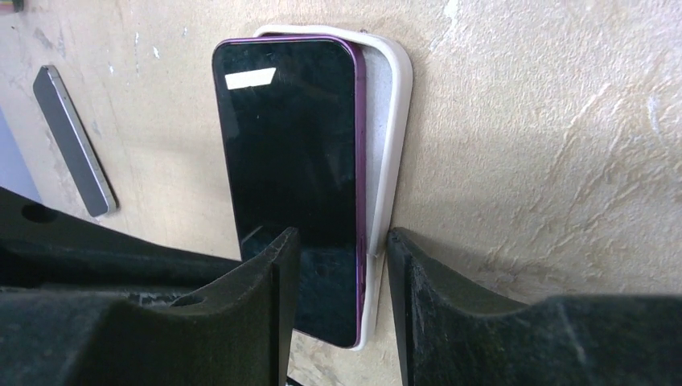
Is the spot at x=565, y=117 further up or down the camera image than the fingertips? up
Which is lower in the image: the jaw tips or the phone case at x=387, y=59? the jaw tips
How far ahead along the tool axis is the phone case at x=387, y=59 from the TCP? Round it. 0.03 m
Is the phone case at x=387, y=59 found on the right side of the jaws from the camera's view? yep
